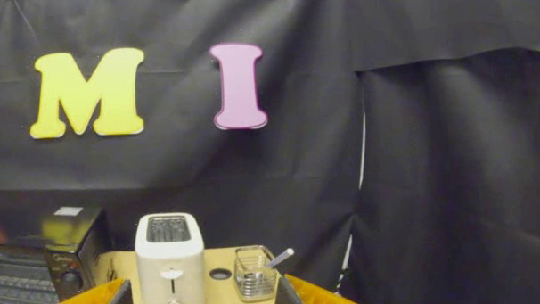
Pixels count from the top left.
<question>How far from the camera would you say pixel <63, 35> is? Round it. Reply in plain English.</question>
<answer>It's about 66 centimetres away.</answer>
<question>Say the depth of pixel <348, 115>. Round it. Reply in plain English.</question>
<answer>Its depth is about 97 centimetres.</answer>
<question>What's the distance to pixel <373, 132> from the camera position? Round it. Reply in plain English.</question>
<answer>Somewhere near 92 centimetres.</answer>
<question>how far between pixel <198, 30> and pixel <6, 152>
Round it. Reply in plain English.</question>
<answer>Close to 75 centimetres.</answer>
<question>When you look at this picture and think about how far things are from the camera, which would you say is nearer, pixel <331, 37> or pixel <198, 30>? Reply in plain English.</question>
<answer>The closer one is pixel <198, 30>.</answer>
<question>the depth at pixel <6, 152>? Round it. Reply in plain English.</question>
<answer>59 centimetres.</answer>
